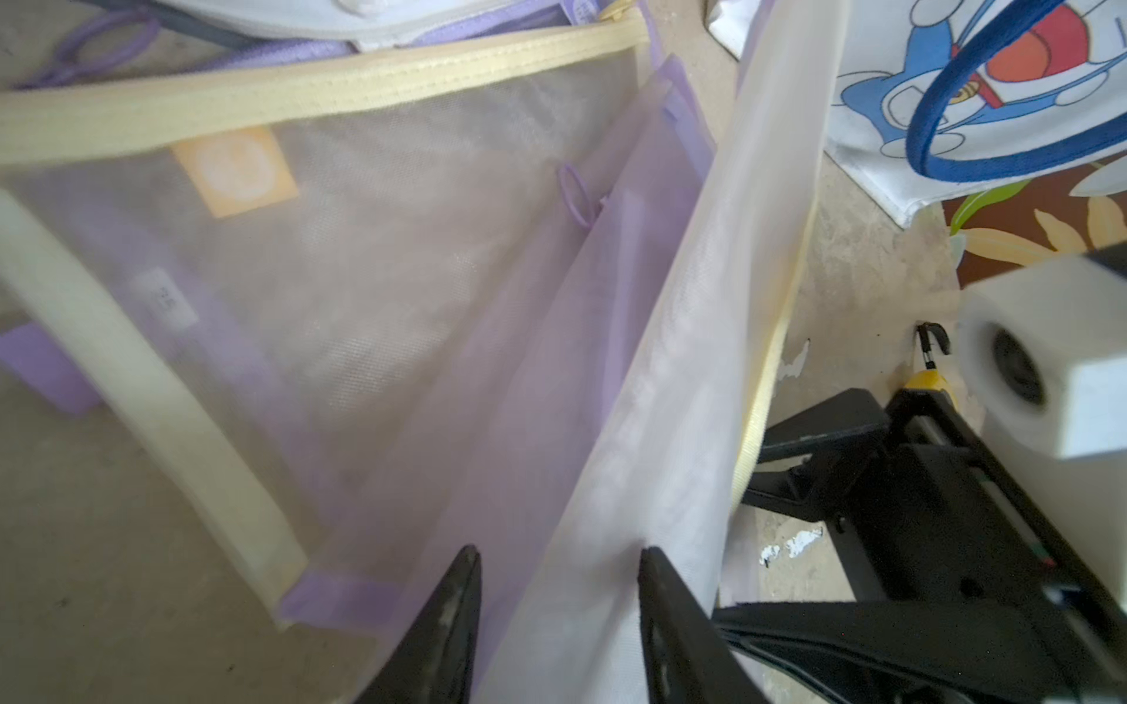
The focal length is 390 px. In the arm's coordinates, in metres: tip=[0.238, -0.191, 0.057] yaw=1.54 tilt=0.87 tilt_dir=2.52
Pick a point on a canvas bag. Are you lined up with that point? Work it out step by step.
Canvas bag: pixel (1011, 71)
Going straight down, the gripper lands at: (561, 571)
Gap right in the picture ≈ 0.295 m
Gap up in the picture ≈ 0.242 m
Picture right, in the arm's axes = (cos(yaw), sin(yaw)) = (cos(1.54), sin(1.54)) = (0.031, 1.000)
Picture up, in the arm's axes = (-sin(yaw), cos(yaw)) = (-1.000, 0.031)
Move = gap right * picture right + gap up * picture up = 0.295 * (0.031, 1.000) + 0.242 * (-1.000, 0.031) = (-0.233, 0.303) m
New position = tip + move = (0.238, -0.191) + (-0.233, 0.303) = (0.005, 0.112) m
Length of the move = sqrt((-0.233)^2 + 0.303^2) = 0.382 m
Lined up (within 0.02 m)? 0.382 >= 0.02, so no
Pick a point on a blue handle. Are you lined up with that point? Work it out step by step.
Blue handle: pixel (925, 162)
Going straight down, the gripper lands at: (561, 571)
Gap right in the picture ≈ 0.286 m
Gap up in the picture ≈ 0.206 m
Picture right, in the arm's axes = (cos(yaw), sin(yaw)) = (cos(1.54), sin(1.54)) = (0.031, 1.000)
Picture up, in the arm's axes = (-sin(yaw), cos(yaw)) = (-1.000, 0.031)
Move = gap right * picture right + gap up * picture up = 0.286 * (0.031, 1.000) + 0.206 * (-1.000, 0.031) = (-0.197, 0.292) m
New position = tip + move = (0.238, -0.191) + (-0.197, 0.292) = (0.041, 0.101) m
Length of the move = sqrt((-0.197)^2 + 0.292^2) = 0.352 m
Lined up (within 0.02 m)? 0.352 >= 0.02, so no
